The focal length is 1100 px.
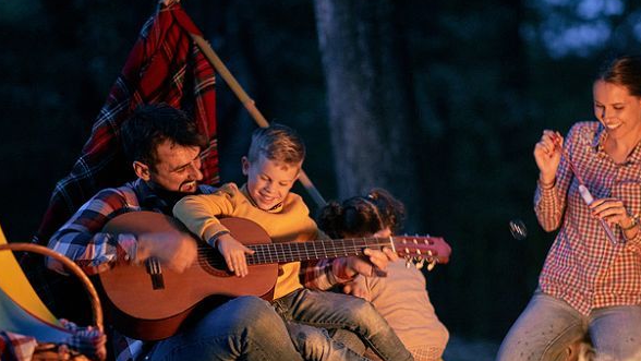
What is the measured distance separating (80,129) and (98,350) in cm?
950

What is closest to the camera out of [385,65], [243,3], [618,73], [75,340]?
[75,340]

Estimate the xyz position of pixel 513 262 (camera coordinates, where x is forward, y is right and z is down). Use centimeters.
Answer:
(1242, 220, 93)

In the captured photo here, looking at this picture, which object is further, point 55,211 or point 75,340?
point 55,211

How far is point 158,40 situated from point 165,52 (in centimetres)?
9

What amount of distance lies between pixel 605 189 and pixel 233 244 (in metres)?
2.02

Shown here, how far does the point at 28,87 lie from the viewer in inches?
545

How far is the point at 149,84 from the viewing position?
6.54 m

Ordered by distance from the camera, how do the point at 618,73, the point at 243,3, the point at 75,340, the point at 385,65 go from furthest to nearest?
the point at 243,3
the point at 385,65
the point at 618,73
the point at 75,340

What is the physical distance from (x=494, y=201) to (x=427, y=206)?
890 centimetres

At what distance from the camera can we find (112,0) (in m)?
14.1

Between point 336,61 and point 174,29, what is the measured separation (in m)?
2.01

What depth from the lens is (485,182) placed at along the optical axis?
58.9ft

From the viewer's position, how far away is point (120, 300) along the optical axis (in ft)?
17.3

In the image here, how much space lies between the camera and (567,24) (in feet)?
67.1

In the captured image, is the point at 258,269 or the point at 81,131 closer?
the point at 258,269

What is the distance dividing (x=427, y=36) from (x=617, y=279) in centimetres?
980

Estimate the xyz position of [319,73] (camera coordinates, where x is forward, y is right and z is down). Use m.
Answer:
(16.21, -0.01, -1.57)

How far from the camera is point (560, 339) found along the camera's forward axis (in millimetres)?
5752

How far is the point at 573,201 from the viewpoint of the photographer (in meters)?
5.97

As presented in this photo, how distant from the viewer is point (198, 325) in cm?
537

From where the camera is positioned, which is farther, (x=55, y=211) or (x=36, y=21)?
(x=36, y=21)

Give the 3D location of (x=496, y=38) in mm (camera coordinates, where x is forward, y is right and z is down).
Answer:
(14696, 2363, -1903)
